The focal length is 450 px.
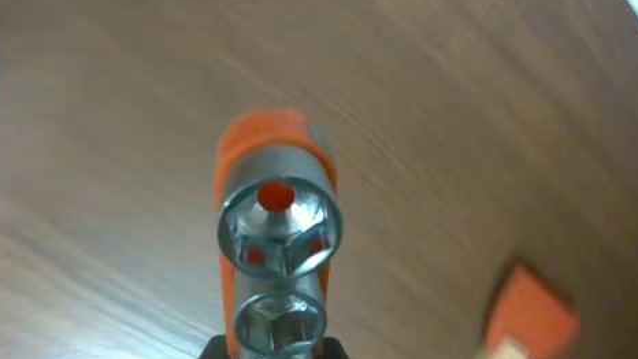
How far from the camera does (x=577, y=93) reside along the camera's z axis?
0.391m

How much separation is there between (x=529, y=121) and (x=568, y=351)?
232mm

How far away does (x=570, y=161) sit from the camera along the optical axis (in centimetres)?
40.1

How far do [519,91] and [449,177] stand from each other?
0.088 m

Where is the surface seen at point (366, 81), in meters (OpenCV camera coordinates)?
(0.032, -0.068, 0.317)

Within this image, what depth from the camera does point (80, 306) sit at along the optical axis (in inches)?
10.50

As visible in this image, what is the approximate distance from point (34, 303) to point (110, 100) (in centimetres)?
13.5

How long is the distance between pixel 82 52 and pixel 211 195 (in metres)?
0.115

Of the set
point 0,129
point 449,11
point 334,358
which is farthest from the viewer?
point 449,11

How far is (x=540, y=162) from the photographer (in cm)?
38.9

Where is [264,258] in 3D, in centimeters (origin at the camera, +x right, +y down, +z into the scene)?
(-0.8, 1.2, 6.4)

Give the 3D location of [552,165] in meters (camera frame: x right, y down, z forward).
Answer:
(0.194, -0.012, 0.395)

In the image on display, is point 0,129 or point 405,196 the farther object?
point 405,196

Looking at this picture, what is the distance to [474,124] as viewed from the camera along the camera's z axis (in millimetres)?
358

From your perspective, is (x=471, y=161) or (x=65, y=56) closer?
(x=65, y=56)

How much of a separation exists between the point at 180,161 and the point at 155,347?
0.425 feet

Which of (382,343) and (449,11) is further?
(382,343)

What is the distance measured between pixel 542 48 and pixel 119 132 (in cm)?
32.3

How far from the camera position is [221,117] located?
0.927 ft

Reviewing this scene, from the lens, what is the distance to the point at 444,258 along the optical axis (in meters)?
0.369

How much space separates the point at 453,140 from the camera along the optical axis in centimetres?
35.3

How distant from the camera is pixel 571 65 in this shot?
1.258ft

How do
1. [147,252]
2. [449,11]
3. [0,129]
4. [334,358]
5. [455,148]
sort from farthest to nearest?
[455,148] > [449,11] > [147,252] > [0,129] > [334,358]
